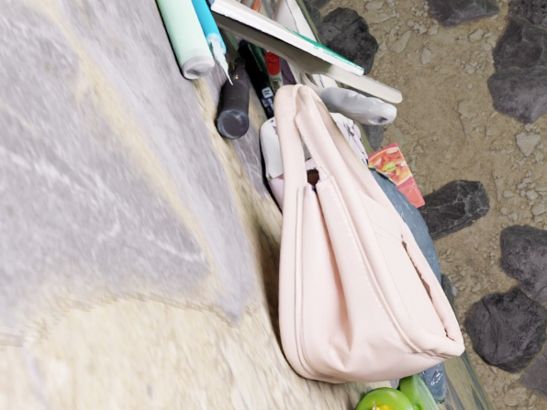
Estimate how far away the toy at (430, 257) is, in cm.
99.7
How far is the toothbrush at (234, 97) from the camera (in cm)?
76.4
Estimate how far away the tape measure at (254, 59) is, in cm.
101.2
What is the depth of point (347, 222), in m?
0.592
